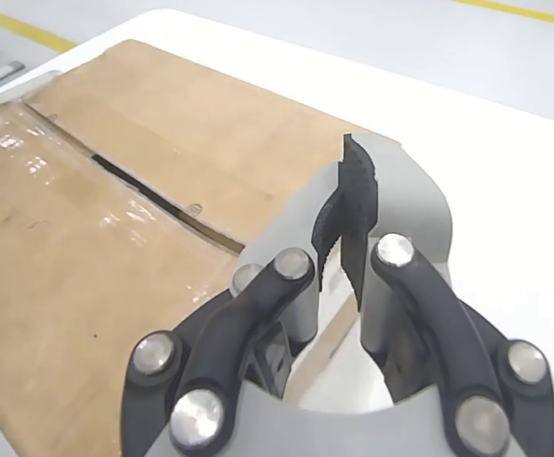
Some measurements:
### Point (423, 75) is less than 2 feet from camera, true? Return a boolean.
False

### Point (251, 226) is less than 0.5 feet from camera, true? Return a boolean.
False

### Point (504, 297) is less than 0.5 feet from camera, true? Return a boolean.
False

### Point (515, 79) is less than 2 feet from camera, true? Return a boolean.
False

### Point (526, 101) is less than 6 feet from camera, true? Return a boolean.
True

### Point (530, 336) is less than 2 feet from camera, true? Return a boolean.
True

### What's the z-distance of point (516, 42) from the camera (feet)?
The depth is 5.0 feet.

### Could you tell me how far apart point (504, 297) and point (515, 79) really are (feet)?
Around 4.9 feet.

